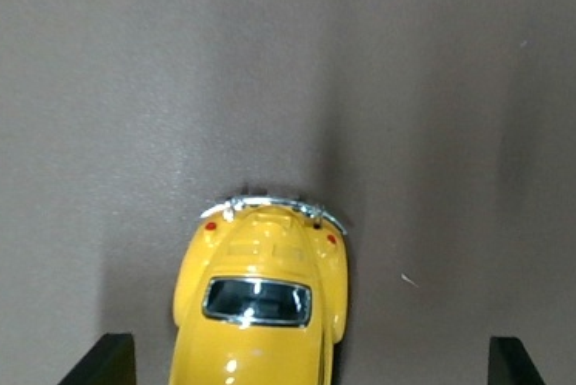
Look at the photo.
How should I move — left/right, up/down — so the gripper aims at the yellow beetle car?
Left: 0.012m, up: 0.021m
